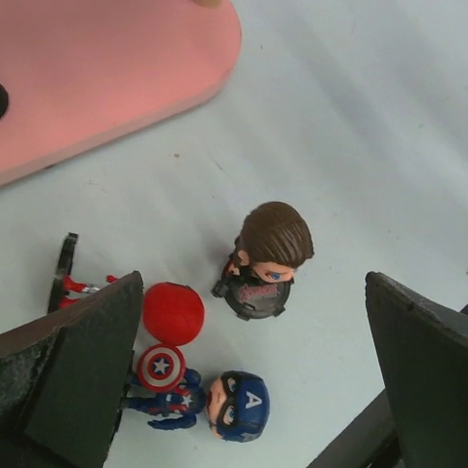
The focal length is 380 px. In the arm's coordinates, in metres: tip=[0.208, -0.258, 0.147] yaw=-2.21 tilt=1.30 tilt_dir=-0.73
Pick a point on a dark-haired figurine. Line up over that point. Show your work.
Dark-haired figurine: at (274, 244)
Spot straight below the gripper: (200, 334)
Offset right in the image ≈ 0.026 m
Offset up in the image ≈ 0.037 m
Image right, in the arm's axes = (cos(yaw), sin(yaw)) = (cos(-2.21), sin(-2.21)) = (-0.597, -0.803)
Image up, in the arm's axes = (-sin(yaw), cos(yaw)) = (0.803, -0.597)
Move = offset right × image right + offset up × image up = 0.026 × (-0.597, -0.803) + 0.037 × (0.803, -0.597) = (0.014, -0.043) m
Target = tip + move = (0.208, -0.258) + (0.014, -0.043) = (0.222, -0.301) m
Length of the move = √(0.014² + (-0.043)²) = 0.045 m
Lined up before the move (within 0.02 m)? 0.045 ≥ 0.02, so no
